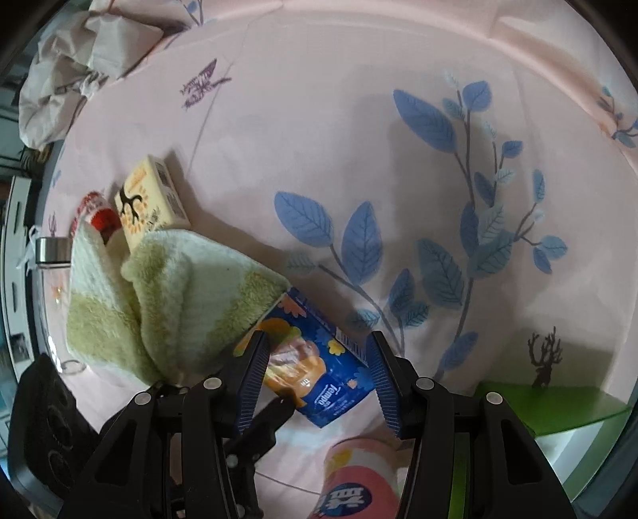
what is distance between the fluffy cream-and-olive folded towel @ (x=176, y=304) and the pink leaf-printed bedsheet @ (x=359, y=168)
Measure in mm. 142
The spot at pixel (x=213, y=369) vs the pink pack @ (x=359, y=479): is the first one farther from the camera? yep
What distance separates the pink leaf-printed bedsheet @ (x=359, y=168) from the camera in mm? 138
